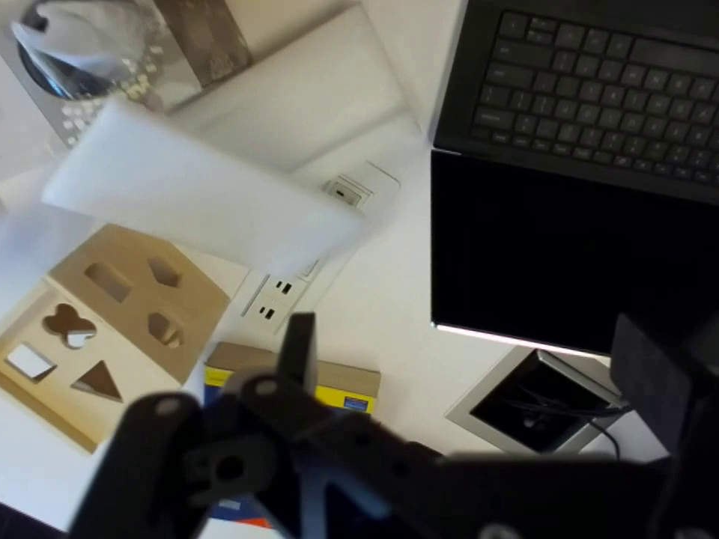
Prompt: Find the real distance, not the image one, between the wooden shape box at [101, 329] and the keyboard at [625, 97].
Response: 47.0 cm

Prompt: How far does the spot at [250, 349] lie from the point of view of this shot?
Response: 61.0 cm

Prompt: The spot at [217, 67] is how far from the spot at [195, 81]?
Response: 3.2 cm

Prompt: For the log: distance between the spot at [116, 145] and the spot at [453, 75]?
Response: 26.4 cm

